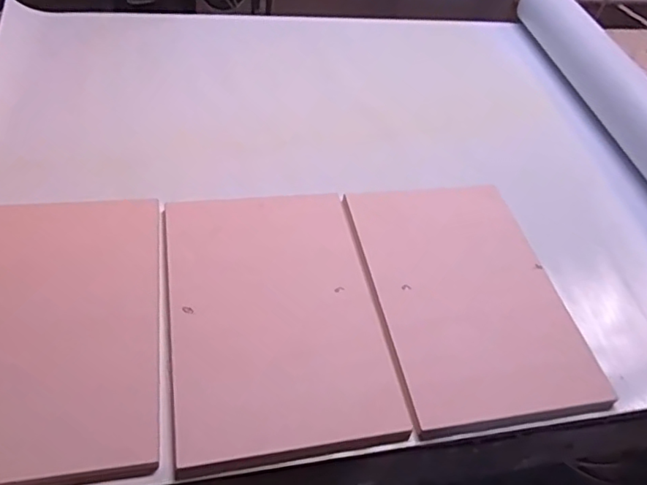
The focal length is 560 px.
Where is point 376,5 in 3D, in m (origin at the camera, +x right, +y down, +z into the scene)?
(0.217, -0.966, 2.288)

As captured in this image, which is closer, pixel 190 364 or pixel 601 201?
pixel 190 364

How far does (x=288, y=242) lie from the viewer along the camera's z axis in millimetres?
1013

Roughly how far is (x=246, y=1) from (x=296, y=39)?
681 mm

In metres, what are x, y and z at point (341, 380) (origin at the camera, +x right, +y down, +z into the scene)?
(0.027, 0.214, 0.867)

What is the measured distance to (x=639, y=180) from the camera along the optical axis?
1.326 m

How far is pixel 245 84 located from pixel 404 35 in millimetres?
485

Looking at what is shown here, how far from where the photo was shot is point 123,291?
2.962 feet

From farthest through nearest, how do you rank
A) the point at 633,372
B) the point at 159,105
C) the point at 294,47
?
1. the point at 294,47
2. the point at 159,105
3. the point at 633,372

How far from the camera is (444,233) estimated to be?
3.529 ft

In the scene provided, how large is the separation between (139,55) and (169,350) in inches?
33.77

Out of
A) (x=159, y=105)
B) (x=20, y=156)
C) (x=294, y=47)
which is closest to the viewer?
(x=20, y=156)

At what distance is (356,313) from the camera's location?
937 mm

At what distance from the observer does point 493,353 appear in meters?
0.929

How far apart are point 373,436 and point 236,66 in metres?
1.040

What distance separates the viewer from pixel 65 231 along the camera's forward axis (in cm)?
91.0

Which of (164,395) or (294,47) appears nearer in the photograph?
(164,395)

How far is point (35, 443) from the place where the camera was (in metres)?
0.821

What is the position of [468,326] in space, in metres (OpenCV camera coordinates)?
(0.246, 0.142, 0.956)

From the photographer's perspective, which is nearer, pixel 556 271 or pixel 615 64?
pixel 556 271

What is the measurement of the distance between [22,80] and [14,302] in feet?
1.919

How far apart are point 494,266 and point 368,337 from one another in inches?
11.83

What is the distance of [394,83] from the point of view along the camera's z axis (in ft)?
5.207
